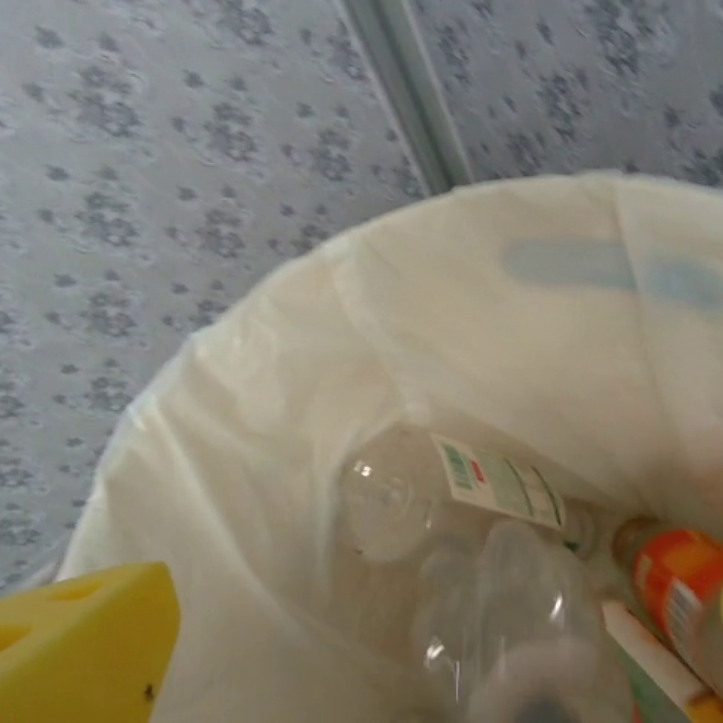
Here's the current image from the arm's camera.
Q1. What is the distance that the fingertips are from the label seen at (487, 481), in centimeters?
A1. The label seen at (487, 481) is 19 cm away.

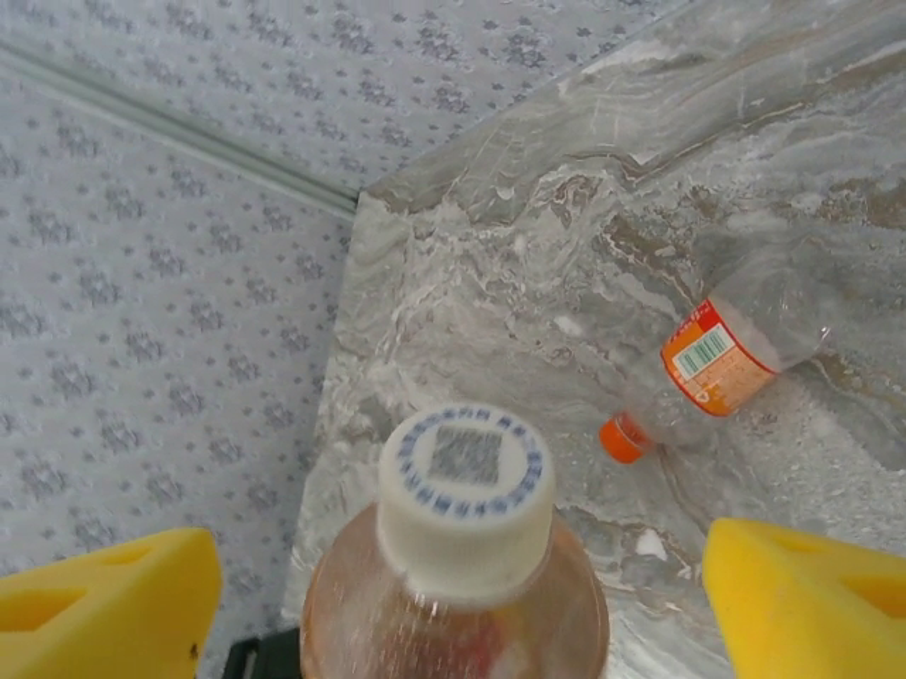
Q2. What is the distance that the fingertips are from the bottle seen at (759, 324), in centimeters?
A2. The bottle seen at (759, 324) is 25 cm away.

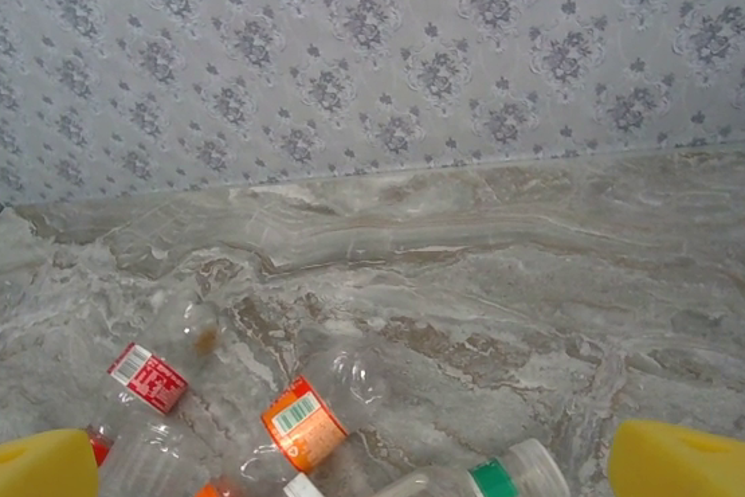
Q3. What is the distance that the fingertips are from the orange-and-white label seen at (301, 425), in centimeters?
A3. The orange-and-white label seen at (301, 425) is 27 cm away.

